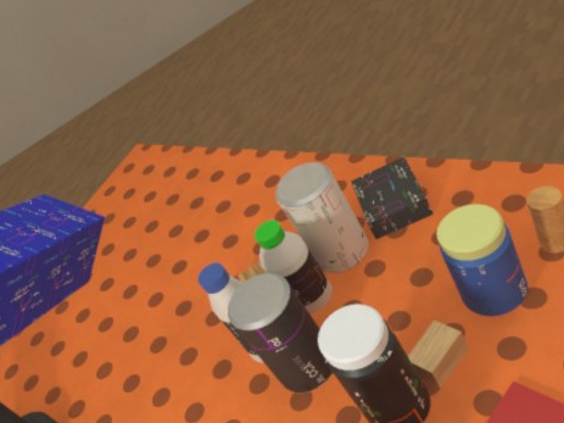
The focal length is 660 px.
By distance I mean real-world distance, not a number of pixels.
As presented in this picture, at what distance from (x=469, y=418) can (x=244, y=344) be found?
9.44 inches

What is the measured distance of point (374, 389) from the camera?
542 mm

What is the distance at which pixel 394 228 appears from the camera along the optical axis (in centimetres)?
77.2

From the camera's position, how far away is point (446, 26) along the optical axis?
109.09 inches

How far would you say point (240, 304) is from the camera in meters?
0.623

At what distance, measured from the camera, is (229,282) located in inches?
26.11

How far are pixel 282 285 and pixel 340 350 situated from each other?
0.106 meters

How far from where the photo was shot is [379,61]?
281.2cm

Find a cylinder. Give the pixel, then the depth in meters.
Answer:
(549,218), 0.632 meters

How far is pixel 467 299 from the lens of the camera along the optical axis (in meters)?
0.637

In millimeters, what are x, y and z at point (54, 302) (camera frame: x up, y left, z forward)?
(-83, 205, 577)

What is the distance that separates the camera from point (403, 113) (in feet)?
8.162

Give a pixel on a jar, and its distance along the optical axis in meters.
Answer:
[374,369], 0.528 meters

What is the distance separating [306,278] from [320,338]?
16.9 centimetres

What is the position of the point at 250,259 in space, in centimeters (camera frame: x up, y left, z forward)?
(-6.2, 4.2, 85.4)

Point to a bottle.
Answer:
[292, 265]
